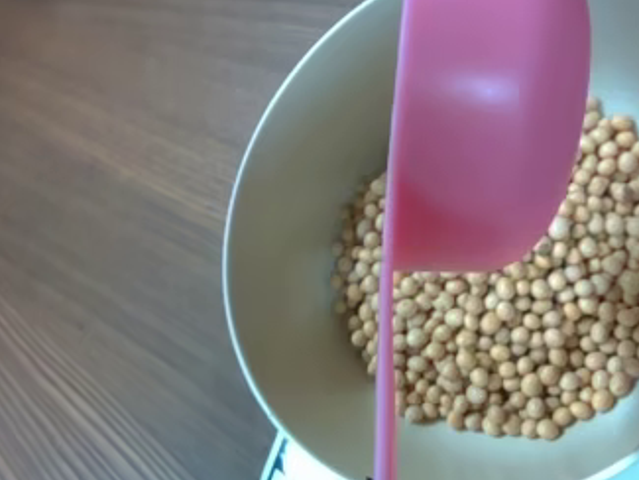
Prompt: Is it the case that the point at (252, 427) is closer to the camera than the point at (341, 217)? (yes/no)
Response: no

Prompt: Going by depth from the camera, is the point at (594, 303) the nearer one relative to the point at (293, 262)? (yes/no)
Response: yes

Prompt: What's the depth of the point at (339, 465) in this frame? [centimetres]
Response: approximately 18.2 cm

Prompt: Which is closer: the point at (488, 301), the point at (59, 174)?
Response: the point at (488, 301)

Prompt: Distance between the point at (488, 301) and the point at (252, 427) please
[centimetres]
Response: approximately 16.8 cm

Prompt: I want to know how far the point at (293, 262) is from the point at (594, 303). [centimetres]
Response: approximately 10.8 cm

